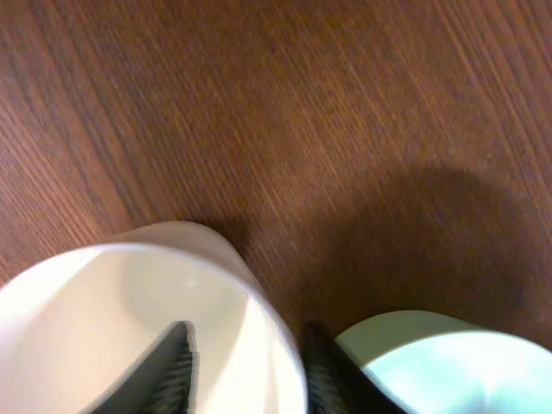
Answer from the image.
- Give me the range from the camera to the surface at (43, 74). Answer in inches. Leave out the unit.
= 5.9
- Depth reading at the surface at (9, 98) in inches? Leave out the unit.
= 5.8
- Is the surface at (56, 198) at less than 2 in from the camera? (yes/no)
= No
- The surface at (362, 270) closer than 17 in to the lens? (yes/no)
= Yes
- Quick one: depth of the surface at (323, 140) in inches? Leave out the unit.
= 6.6
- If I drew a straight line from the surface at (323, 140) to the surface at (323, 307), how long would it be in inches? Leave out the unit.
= 3.0
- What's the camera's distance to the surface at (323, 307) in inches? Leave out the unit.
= 6.9
